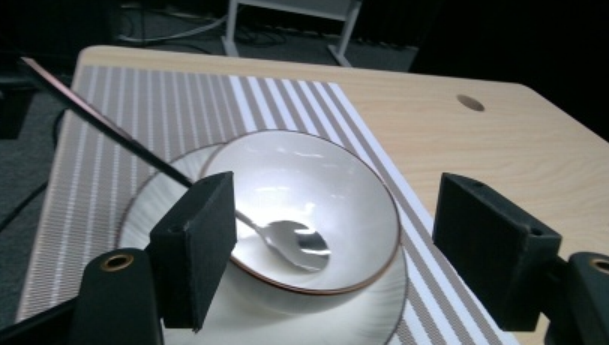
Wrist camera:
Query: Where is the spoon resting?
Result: The spoon is resting in the bowl, with its handle sticking out over the rim.
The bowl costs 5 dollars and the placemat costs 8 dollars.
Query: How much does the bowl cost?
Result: 5 dollars
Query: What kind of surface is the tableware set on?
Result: It is set on a striped placemat on a light wooden table.
Query: How far away from the viewer does the surface at (573, 197) sit?
Result: ~40.5 centimeters
Query: From the camera, how far is the spoon @ (290, 243)?
Result: ~20.2 centimeters
Query: Say which is more distant from the camera: the surface at (521, 146) or the surface at (207, 23).
Result: the surface at (207, 23)
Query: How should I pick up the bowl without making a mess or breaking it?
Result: Take the spoon out first, then grip the bowl gently by its rim and lift it straight up.
